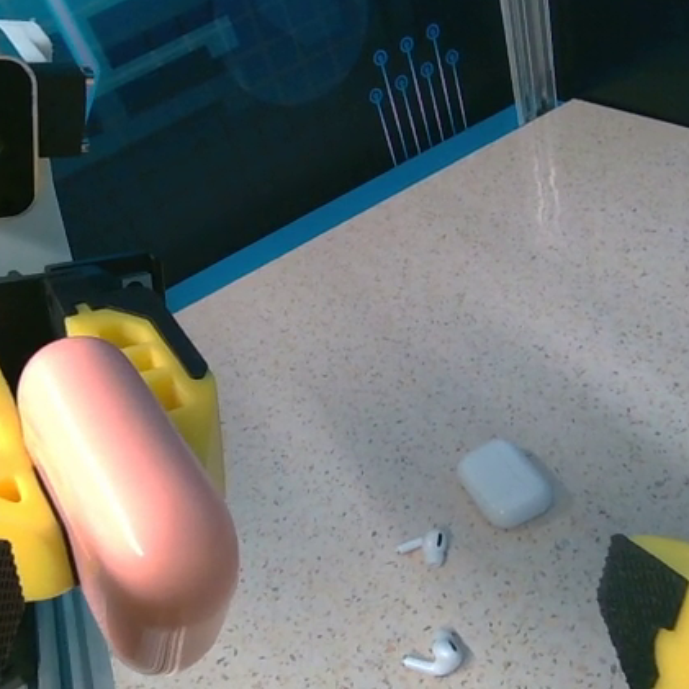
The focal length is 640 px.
Input: Is the gripper positioned left of the closed white charging case at (504, 481)?
Options: Yes | No
Output: Yes
Input: How should the gripper move sideways to get away from the salmon-pink charging case at (126, 506): to the left or to the right?
Options: left | right
Output: right
Input: Okay, so there's the salmon-pink charging case at (126, 506). Is the closed white charging case at (504, 481) farther from the camera than that, or closer?
Options: closer | farther
Output: farther
